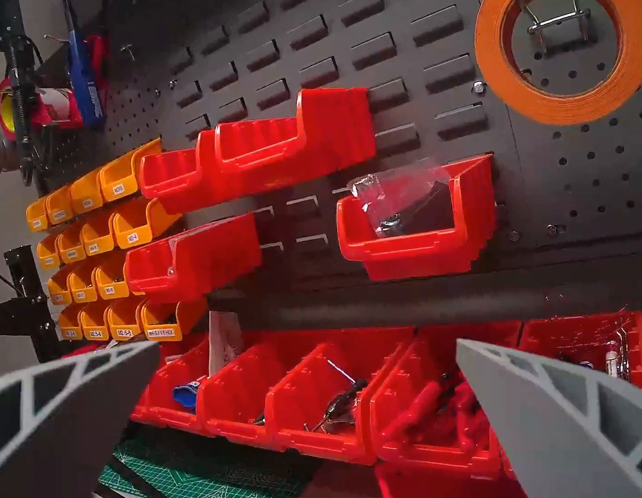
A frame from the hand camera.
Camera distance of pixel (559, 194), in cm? 41.2 cm
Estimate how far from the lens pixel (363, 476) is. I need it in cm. 50.8 cm
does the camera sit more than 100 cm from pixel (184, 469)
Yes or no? no
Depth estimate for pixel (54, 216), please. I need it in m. 0.766 m
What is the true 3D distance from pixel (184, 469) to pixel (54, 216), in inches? 19.7 in
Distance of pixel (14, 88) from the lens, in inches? 24.4 in
